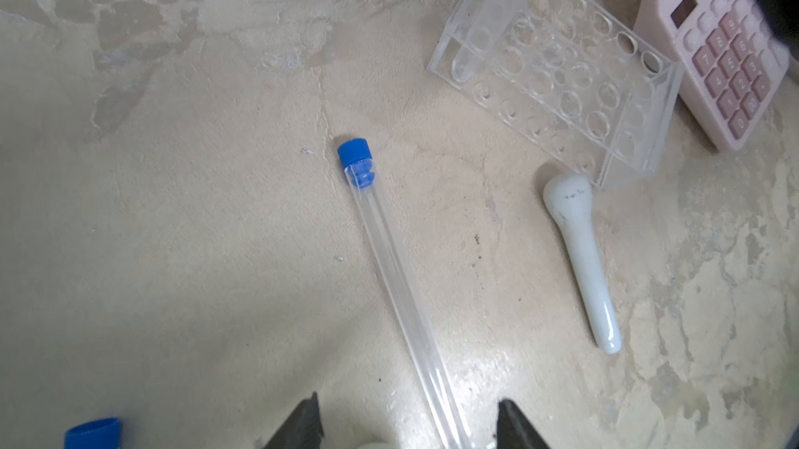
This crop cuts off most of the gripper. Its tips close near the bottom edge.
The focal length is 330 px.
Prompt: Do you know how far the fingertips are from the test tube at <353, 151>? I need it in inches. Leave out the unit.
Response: 4.5

